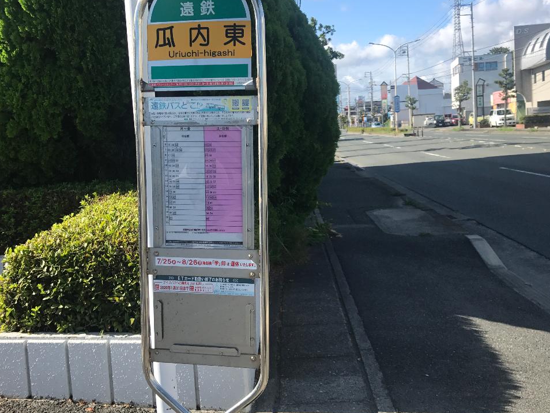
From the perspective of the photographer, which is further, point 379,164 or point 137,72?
point 379,164

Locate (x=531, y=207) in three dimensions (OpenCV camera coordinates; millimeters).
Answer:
(4661, 16, 10187)

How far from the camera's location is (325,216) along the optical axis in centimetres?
1042

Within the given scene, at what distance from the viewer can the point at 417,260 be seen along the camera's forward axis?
687 cm

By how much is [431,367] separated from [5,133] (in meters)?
4.17

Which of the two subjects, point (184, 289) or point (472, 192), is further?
point (472, 192)

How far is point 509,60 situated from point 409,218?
6655 centimetres

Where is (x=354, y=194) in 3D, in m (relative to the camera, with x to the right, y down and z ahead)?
(1.86, -0.28, 13.30)

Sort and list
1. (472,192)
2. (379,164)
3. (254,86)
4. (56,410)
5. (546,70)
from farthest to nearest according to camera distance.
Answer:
1. (546,70)
2. (379,164)
3. (472,192)
4. (56,410)
5. (254,86)

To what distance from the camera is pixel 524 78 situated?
56759 mm

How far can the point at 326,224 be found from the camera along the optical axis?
28.0ft

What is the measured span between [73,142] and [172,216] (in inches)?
142

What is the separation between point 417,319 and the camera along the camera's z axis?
490cm

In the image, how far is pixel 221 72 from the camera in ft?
7.59

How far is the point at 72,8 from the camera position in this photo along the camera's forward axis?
484 centimetres

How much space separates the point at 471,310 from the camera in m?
5.12

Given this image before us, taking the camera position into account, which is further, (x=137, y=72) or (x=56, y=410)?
(x=56, y=410)

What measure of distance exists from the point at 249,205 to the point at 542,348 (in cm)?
305

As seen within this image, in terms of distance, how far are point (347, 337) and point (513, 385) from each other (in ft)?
4.08

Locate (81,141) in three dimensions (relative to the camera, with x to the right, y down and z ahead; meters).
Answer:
(-1.89, -0.63, 5.57)

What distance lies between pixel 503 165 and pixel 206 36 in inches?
650

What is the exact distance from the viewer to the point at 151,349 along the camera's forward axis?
102 inches

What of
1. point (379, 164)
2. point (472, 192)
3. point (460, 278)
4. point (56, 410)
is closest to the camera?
point (56, 410)
